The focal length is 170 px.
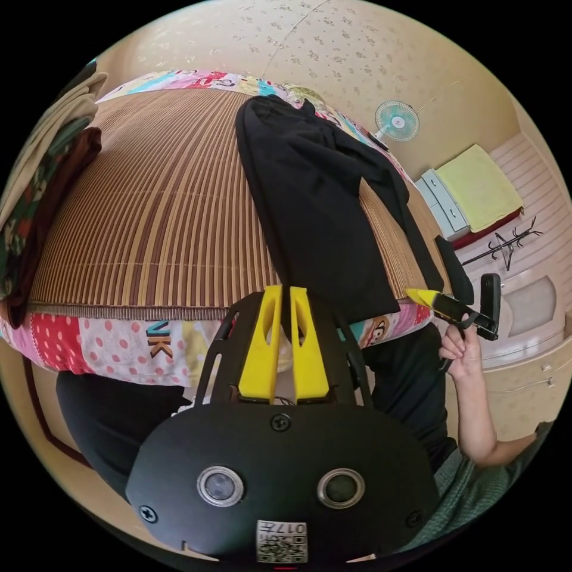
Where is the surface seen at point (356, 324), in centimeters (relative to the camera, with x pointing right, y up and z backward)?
(9.5, -4.5, -22.3)

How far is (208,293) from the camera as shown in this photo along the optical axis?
15.1 cm

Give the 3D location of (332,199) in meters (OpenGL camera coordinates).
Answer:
(0.079, 0.171, -0.276)

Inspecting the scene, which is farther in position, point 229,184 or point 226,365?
point 229,184

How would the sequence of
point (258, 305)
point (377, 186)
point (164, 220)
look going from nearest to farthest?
point (258, 305) < point (164, 220) < point (377, 186)

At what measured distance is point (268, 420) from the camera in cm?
4.6

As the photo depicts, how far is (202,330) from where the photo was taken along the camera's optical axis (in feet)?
0.474

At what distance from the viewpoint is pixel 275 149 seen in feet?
0.818

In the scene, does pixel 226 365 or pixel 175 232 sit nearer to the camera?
pixel 226 365

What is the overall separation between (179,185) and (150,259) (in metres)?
0.115

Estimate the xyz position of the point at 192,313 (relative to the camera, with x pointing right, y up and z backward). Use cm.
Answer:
(-9.0, -1.9, -13.9)

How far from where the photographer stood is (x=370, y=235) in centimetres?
29.2

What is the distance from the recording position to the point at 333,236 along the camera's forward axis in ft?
0.833

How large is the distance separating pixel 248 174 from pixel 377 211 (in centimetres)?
32.5

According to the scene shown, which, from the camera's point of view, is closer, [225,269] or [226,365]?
[226,365]

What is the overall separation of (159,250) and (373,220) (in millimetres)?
401

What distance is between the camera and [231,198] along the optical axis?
0.644 ft

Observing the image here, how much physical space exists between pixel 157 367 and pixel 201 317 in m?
0.075

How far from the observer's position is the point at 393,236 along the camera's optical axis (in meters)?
0.367

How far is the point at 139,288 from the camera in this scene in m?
0.121

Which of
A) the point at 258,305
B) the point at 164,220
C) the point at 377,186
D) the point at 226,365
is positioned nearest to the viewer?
the point at 226,365

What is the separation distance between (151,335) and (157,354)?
0.067 feet

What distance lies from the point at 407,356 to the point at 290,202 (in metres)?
0.480
